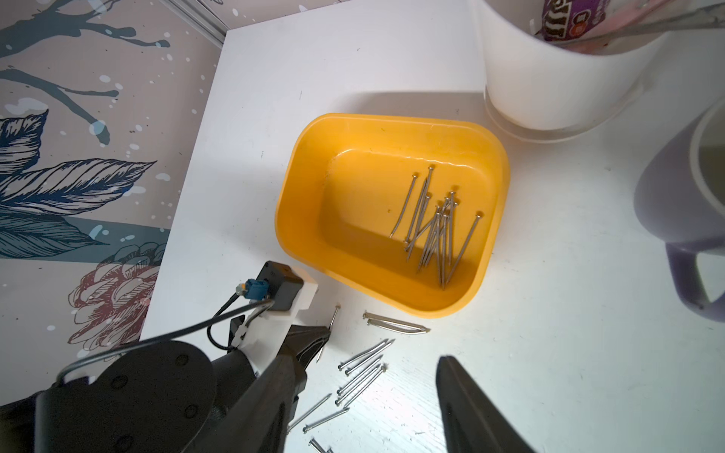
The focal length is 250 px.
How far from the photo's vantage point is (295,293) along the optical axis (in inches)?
8.37

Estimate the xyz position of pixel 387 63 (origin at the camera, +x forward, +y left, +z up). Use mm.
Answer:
(348, -34, 204)

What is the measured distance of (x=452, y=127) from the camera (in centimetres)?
22.7

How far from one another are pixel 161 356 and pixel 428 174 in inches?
10.59

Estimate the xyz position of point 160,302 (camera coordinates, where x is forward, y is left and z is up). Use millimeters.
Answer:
(536, 428, -156)

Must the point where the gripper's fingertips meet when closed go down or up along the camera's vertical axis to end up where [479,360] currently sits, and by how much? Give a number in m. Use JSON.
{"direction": "down", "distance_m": 0.073}

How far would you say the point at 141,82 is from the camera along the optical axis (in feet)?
1.67

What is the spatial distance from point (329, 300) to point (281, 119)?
29.5cm

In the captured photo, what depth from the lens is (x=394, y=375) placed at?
28.3 cm

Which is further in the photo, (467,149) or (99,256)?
(99,256)

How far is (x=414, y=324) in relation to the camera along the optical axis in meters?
0.28

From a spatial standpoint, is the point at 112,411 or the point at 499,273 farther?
the point at 499,273

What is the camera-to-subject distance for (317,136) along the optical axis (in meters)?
0.32

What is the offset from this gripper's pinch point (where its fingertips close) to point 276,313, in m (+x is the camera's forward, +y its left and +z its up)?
(0.116, 0.072, -0.019)

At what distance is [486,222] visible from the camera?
259mm

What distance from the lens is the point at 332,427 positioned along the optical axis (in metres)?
0.31

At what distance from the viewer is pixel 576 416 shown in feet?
0.69

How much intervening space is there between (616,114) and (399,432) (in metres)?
0.35

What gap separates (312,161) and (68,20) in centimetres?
49.3

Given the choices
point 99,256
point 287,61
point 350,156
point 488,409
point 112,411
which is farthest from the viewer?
point 99,256

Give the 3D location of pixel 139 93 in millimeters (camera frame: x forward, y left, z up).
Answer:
(510, 450, 245)

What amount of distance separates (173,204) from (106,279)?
0.629 ft

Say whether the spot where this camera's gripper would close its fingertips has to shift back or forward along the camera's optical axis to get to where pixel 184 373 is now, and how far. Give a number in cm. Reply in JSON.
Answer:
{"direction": "forward", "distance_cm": 4.3}

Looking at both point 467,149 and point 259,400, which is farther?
point 467,149

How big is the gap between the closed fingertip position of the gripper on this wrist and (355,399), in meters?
0.25

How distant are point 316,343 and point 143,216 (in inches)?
21.37

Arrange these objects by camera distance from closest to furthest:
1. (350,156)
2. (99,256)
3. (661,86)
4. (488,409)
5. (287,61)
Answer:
(488,409) < (661,86) < (350,156) < (287,61) < (99,256)
